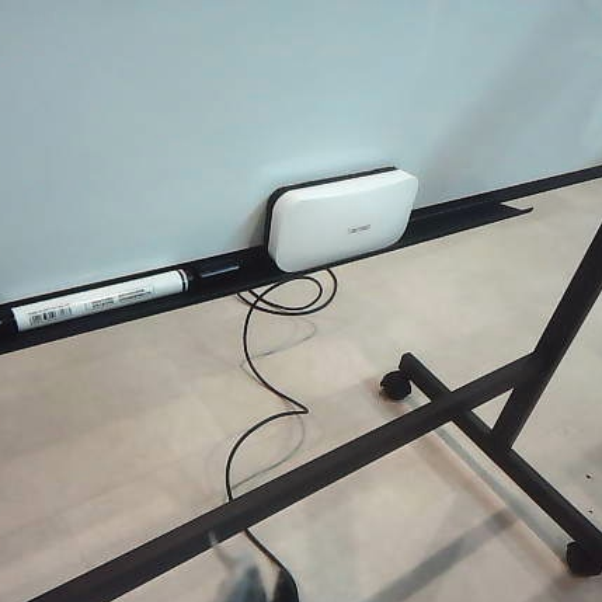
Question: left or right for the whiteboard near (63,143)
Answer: left

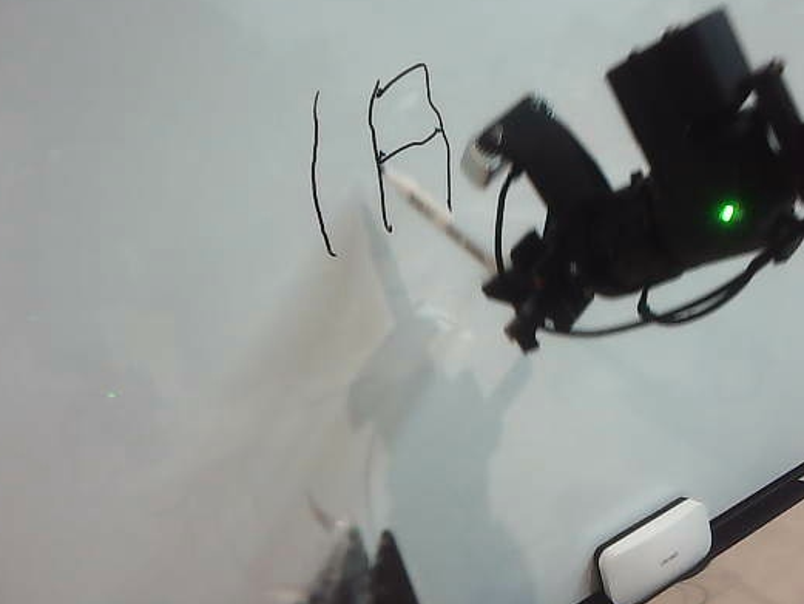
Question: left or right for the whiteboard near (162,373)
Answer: left

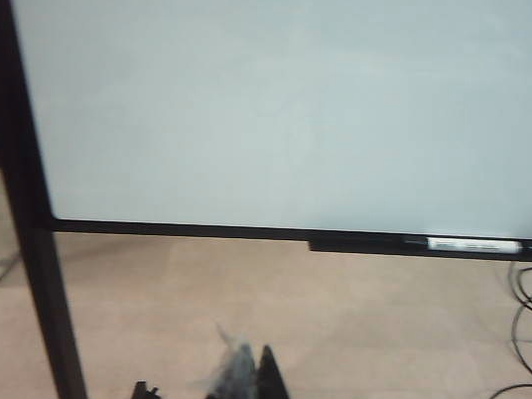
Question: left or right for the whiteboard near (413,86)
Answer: right

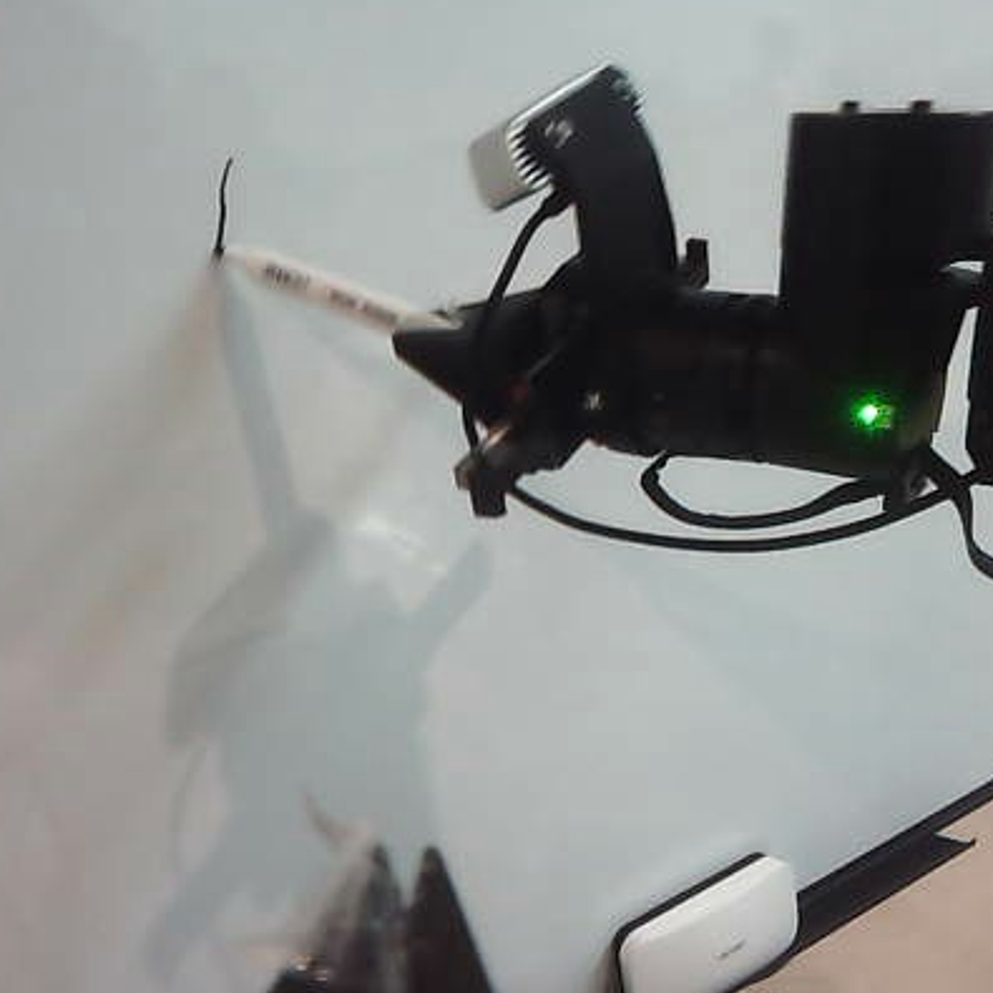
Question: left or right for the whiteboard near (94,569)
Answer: left

